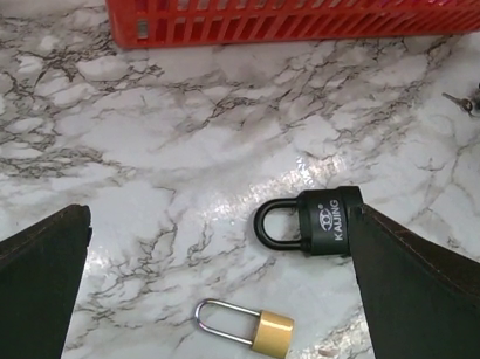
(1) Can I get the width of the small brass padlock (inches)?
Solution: 0.9
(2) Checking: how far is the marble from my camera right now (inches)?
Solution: 13.6
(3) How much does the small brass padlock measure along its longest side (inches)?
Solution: 2.9
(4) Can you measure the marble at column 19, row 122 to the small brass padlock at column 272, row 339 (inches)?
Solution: 9.8
